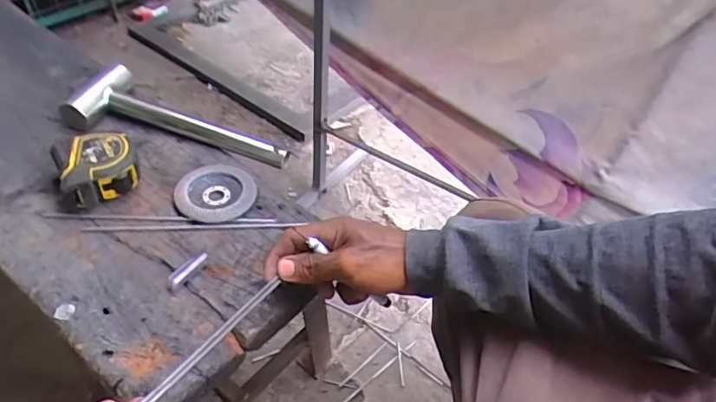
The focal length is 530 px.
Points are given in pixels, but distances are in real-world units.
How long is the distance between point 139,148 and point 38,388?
48.0 centimetres

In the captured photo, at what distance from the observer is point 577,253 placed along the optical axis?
0.378 m

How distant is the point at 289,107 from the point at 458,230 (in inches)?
36.94

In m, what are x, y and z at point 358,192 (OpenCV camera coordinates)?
(0.001, -0.018, 1.155)

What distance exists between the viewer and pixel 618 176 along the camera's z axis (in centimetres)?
80.0

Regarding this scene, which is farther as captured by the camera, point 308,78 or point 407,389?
point 308,78

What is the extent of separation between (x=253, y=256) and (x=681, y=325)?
0.356 meters

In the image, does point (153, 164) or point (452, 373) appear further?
point (153, 164)

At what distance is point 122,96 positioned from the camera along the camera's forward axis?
0.618 metres

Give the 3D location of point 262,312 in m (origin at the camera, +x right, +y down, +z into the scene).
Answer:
(-0.085, 0.099, 0.468)

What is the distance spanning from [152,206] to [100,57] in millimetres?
942

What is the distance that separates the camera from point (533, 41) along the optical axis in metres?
0.888

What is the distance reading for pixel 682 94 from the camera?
0.755 meters

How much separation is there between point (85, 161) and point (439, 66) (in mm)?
666

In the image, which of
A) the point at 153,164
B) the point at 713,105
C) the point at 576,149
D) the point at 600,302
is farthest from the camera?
the point at 576,149

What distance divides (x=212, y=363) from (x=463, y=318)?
0.209 m

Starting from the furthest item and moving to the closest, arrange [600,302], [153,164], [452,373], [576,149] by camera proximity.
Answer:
[576,149] → [153,164] → [452,373] → [600,302]

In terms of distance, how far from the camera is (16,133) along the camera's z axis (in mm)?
594

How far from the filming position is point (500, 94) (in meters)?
0.944

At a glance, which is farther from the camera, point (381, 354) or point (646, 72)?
point (381, 354)

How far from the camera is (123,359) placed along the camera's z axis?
0.427 m

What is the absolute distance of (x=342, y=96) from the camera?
1.353m

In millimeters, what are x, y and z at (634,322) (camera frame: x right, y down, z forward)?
(187, 82, 356)
